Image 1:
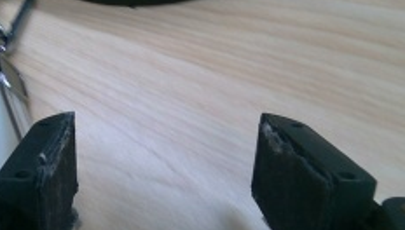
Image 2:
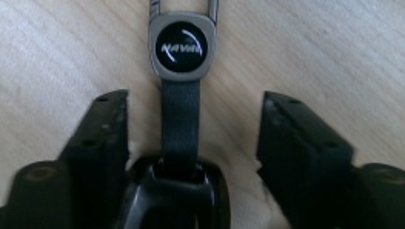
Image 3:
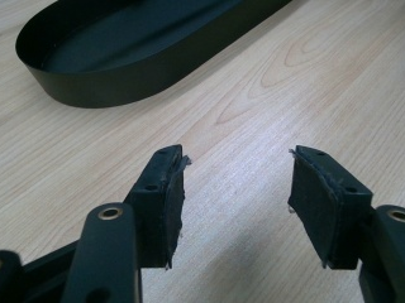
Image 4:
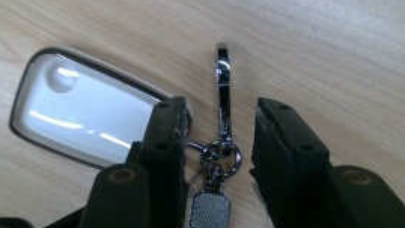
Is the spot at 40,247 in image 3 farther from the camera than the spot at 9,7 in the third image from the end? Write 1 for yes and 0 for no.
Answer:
1
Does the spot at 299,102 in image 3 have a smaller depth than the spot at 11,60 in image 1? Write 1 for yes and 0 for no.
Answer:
0
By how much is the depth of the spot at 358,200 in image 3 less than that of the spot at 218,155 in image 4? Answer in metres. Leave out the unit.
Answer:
0.072
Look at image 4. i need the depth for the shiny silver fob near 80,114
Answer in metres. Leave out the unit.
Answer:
0.129
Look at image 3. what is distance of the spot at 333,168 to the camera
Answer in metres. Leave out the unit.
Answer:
0.081
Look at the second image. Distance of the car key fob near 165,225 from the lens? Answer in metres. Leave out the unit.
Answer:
0.090
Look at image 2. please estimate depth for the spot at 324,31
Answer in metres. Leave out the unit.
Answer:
0.112
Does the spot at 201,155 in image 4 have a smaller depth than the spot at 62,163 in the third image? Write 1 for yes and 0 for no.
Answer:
1
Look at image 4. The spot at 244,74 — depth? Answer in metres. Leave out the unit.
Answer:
0.139
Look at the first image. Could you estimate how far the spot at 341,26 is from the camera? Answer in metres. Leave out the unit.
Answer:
0.173
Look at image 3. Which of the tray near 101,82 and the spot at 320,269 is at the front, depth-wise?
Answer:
spot at 320,269
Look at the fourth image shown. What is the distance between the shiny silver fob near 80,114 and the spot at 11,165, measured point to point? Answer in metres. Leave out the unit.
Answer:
0.043
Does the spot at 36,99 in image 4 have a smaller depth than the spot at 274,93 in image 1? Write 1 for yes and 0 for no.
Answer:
1
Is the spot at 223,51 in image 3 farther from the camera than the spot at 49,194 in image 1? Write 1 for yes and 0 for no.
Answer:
1
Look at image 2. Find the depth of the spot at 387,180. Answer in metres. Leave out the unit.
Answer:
0.070
